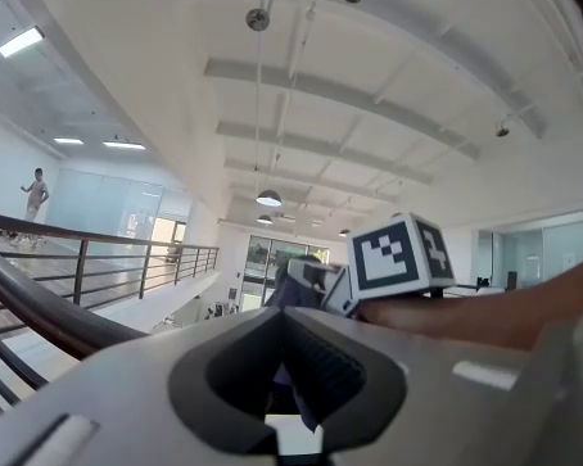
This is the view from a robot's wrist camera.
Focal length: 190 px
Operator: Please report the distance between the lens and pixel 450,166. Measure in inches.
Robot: 149.1
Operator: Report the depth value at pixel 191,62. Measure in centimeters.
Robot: 189.9
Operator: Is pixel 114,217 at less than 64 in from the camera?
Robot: No.
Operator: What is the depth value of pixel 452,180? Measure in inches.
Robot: 150.4
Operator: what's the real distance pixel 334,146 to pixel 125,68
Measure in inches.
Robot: 153.9
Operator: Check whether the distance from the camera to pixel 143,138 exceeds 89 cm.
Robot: Yes.
